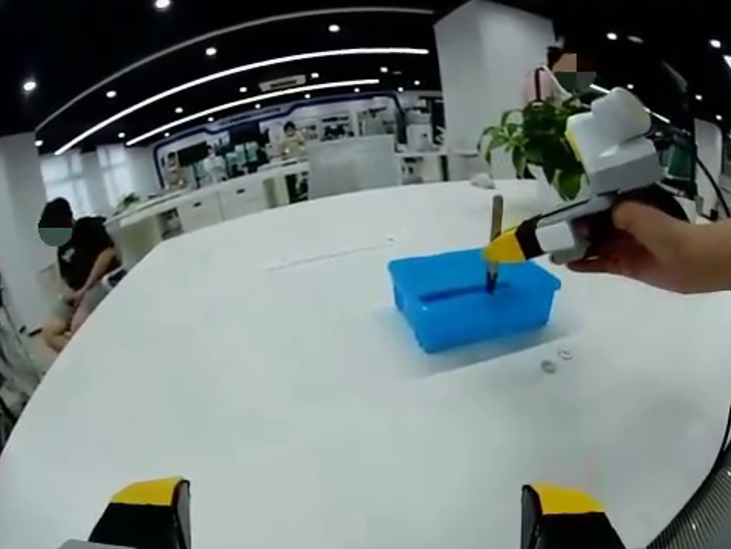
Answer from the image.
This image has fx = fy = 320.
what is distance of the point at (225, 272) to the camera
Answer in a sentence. From where the picture was taken, the point at (225, 272) is about 23.2 inches away.
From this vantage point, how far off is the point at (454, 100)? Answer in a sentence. The point at (454, 100) appears at a camera distance of 116.4 inches.
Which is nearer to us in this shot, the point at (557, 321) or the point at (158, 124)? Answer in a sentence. Of the two, the point at (557, 321) and the point at (158, 124), the one nearest the camera is the point at (557, 321).
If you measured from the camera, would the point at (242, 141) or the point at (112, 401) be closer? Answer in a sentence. Of the point at (242, 141) and the point at (112, 401), nearest the camera position is the point at (112, 401).
